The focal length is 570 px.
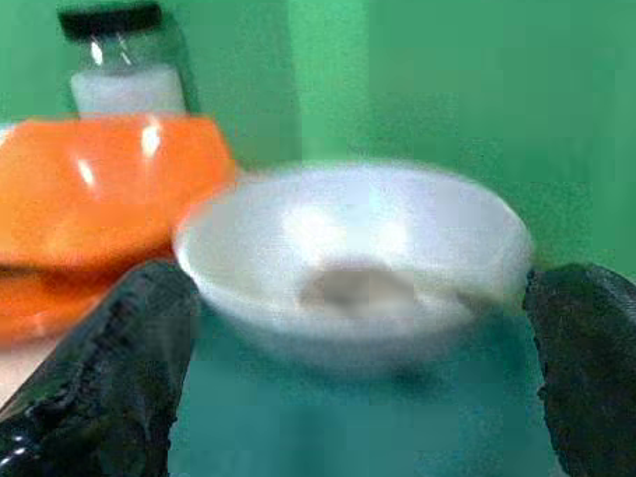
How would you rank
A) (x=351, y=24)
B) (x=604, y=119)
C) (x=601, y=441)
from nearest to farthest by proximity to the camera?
1. (x=601, y=441)
2. (x=604, y=119)
3. (x=351, y=24)

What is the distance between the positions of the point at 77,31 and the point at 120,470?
1.681 ft

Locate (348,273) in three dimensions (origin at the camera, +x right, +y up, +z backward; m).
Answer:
(0.016, -0.019, -0.304)

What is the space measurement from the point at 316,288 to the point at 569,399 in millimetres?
215

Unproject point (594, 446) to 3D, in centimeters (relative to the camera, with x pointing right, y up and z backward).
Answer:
(3.8, -2.9, -7.7)

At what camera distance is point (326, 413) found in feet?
0.749

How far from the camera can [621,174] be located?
267 millimetres

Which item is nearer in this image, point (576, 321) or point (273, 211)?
point (576, 321)

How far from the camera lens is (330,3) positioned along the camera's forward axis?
383 millimetres

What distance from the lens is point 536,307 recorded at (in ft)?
0.313

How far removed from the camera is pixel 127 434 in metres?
0.069

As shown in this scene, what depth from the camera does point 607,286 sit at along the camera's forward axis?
0.079 metres

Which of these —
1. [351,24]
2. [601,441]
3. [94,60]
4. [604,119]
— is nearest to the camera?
[601,441]

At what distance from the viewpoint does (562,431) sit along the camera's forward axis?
0.086 m

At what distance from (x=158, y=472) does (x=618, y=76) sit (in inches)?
10.19

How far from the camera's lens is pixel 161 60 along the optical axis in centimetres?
54.8

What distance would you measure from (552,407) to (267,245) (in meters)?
0.226

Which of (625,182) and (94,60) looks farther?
(94,60)

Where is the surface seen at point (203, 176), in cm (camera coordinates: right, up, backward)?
(-8.0, 4.3, -39.6)

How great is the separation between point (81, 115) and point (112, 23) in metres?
0.097

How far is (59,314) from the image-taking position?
30.8 centimetres

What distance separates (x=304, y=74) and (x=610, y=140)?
234 mm

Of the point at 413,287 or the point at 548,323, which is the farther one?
the point at 413,287
